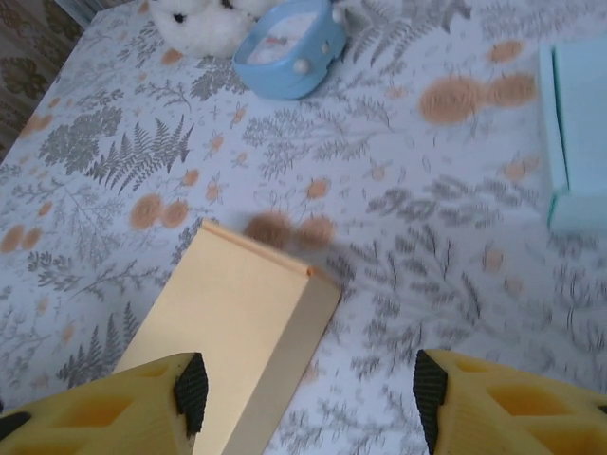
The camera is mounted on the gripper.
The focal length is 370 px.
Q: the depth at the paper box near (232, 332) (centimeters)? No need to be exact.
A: 22 cm
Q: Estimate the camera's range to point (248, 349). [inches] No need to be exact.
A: 8 in
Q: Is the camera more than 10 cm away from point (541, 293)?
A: yes
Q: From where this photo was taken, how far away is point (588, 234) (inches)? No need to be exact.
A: 8 in
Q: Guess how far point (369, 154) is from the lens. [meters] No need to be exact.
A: 0.29 m
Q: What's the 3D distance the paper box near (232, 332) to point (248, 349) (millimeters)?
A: 15 mm
